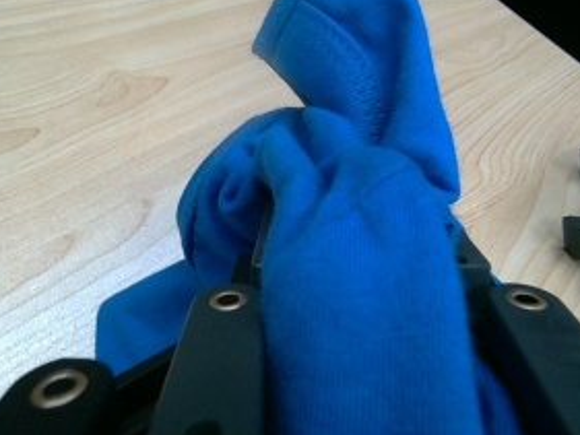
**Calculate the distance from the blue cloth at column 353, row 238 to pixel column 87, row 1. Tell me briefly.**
Straight line: 9.9 in.

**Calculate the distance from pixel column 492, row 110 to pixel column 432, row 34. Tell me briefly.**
Straight line: 3.0 in.

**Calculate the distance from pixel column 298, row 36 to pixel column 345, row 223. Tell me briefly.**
Straight line: 2.5 in.

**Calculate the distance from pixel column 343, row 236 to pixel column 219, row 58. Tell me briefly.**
Straight line: 8.0 in.

